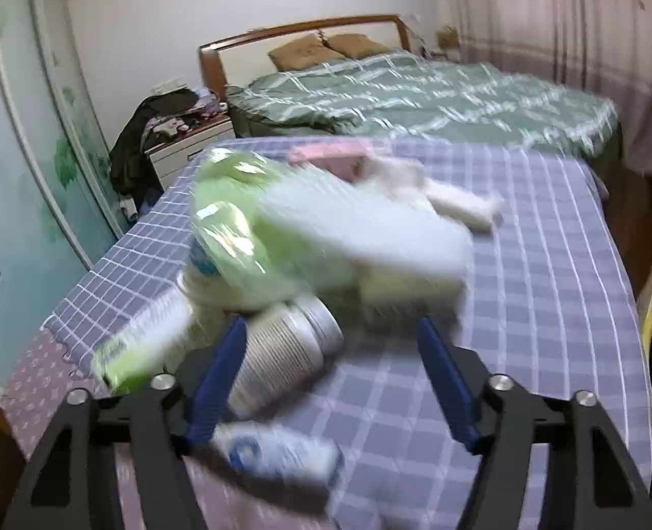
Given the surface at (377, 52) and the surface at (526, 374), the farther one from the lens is the surface at (377, 52).
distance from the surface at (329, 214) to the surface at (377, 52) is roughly 256 cm
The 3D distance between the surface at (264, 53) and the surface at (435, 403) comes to 249 cm.
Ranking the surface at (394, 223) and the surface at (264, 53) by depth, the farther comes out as the surface at (264, 53).
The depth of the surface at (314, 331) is 19 cm.
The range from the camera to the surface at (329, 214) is 20 cm.
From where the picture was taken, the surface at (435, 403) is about 17 cm away.
